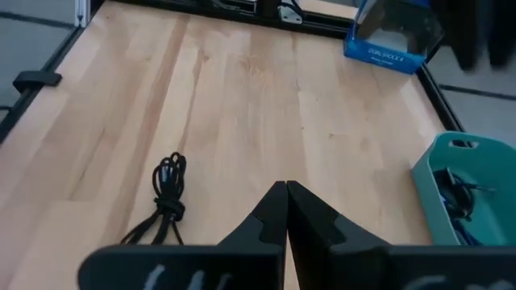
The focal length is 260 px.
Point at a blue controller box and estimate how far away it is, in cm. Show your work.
Location: (393, 37)
Opposite edges: (355, 19), (437, 42)
Size in the image = sqrt((437 - 355)^2 + (42 - 19)^2) = 85 px
Actual size: about 17.3 cm
Depth = focal length * actual size / size in the image = 260 * 17.3 / 85 = 52.9 cm
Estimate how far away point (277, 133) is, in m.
0.427
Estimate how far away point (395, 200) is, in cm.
39.3
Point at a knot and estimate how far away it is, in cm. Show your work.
Location: (171, 205)
Opposite edges: (161, 196), (182, 217)
Size in the image = sqrt((182 - 161)^2 + (217 - 196)^2) = 30 px
Actual size: about 3.5 cm
Depth = focal length * actual size / size in the image = 260 * 3.5 / 30 = 30.3 cm
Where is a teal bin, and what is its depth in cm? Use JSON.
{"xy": [482, 162], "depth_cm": 41.6}
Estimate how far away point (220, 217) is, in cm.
33.3
